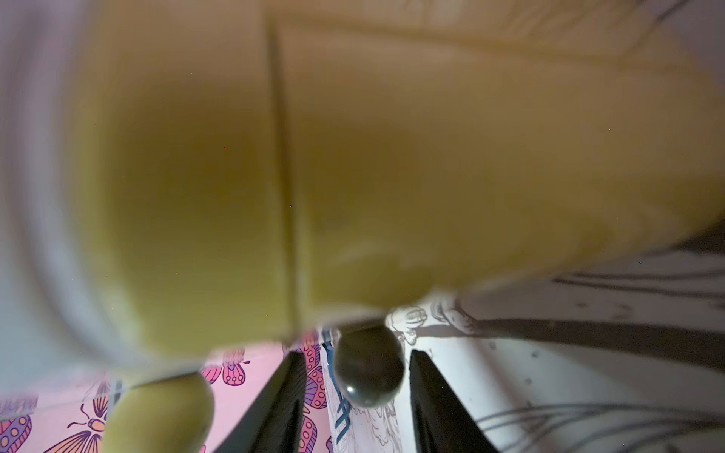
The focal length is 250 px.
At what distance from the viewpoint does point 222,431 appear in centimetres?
52.7

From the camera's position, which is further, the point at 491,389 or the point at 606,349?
the point at 491,389

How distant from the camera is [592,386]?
0.195 feet

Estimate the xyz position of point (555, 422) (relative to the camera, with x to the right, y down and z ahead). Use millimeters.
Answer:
(54, 50, 69)

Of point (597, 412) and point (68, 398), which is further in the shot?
point (68, 398)

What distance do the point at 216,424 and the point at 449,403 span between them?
0.659 meters

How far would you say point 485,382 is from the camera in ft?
0.301

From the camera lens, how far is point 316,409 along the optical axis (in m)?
0.578

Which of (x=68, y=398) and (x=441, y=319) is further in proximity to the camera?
(x=68, y=398)

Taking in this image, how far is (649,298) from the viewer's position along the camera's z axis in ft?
0.160

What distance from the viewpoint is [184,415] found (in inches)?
3.18

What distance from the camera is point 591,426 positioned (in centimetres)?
6.0

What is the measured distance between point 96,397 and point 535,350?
2.509 feet

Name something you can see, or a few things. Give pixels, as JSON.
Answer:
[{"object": "grey knob", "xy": [369, 367]}]

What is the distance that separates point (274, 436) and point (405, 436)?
12.9cm

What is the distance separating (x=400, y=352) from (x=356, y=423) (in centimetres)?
25.5

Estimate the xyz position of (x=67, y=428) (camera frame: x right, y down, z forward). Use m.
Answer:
(-0.545, 0.362, 0.478)

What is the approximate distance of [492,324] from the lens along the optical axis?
0.283 ft
